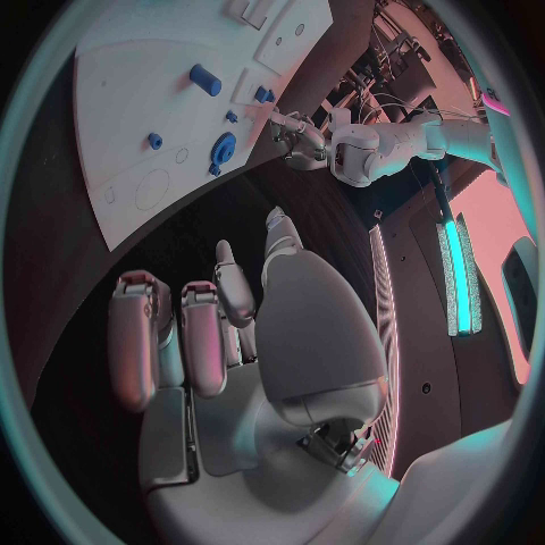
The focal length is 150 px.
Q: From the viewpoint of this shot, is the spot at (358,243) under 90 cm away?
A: no
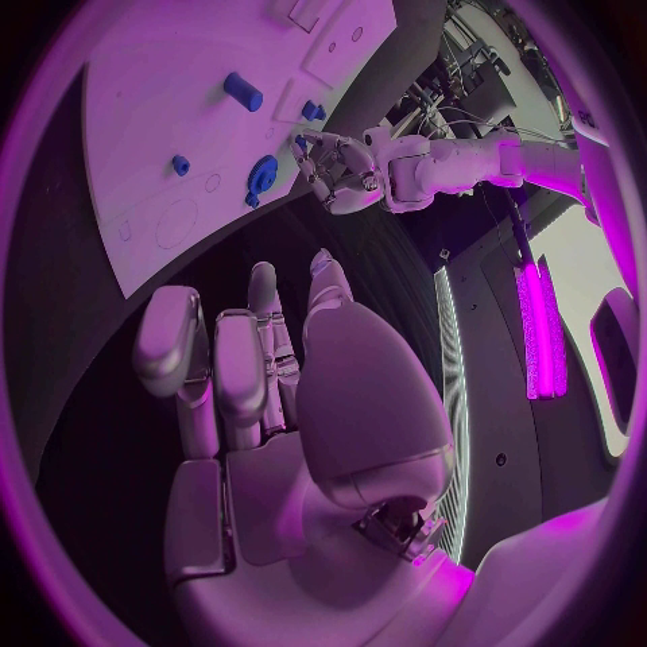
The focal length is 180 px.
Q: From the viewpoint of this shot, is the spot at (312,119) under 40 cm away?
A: yes
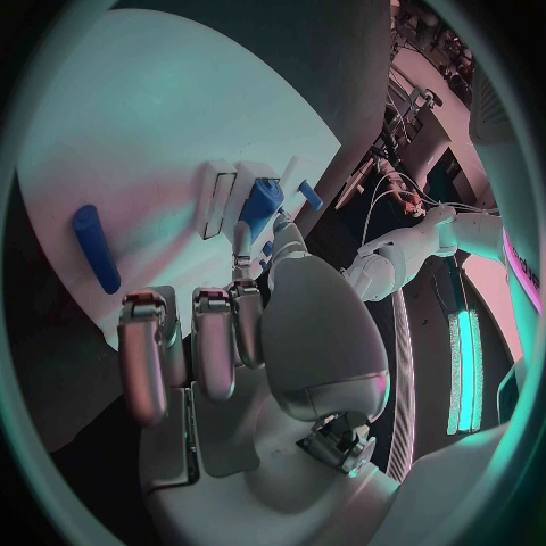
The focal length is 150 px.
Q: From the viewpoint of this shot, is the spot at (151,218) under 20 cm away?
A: yes
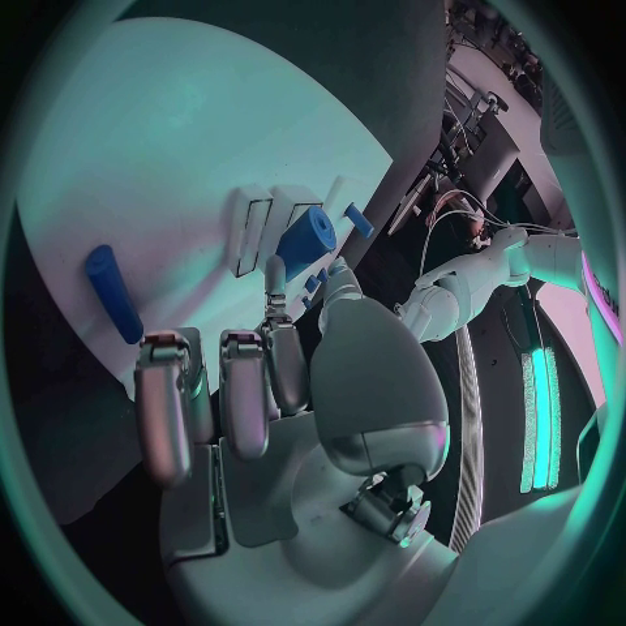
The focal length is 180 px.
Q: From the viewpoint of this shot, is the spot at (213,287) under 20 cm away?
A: yes
